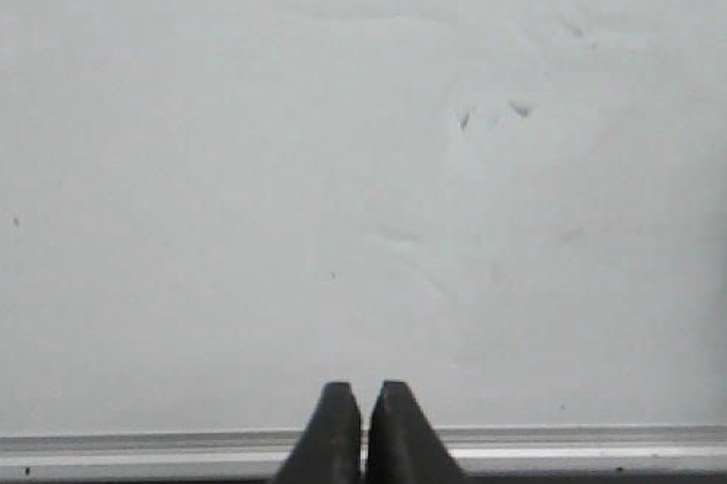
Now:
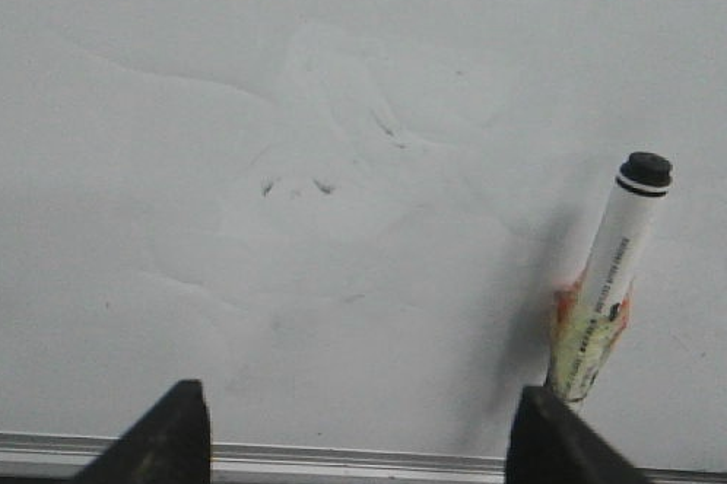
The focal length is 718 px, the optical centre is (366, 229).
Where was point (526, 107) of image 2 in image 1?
out of view
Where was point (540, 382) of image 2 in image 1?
out of view
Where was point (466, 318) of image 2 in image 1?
[703, 240]
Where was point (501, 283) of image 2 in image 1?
out of view
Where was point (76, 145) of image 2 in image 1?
[286, 108]
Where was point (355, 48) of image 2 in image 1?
out of view
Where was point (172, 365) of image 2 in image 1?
[398, 337]
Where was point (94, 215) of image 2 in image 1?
[308, 179]
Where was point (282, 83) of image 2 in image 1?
[463, 5]
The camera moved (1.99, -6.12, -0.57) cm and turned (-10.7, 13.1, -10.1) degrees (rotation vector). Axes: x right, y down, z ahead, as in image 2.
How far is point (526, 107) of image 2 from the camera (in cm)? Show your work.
Match in image 1: out of view, so can't triangulate
Estimated depth ≈ 22.0 cm
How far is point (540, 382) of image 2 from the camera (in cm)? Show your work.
Match in image 1: out of view, so can't triangulate
Estimated depth ≈ 28.8 cm
